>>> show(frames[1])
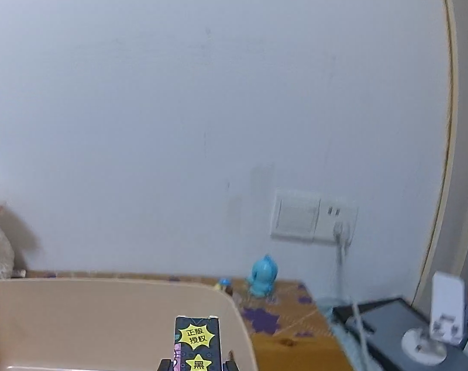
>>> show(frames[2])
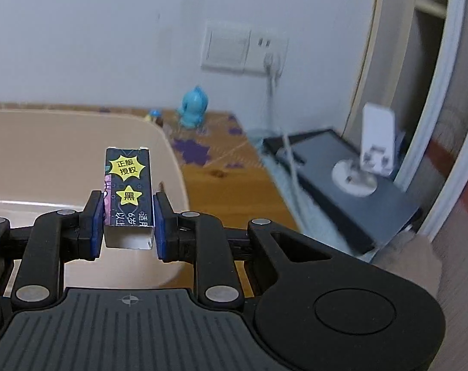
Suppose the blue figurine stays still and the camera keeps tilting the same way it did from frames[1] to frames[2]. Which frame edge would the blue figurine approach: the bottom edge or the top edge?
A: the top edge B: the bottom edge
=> A
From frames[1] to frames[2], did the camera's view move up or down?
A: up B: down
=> B
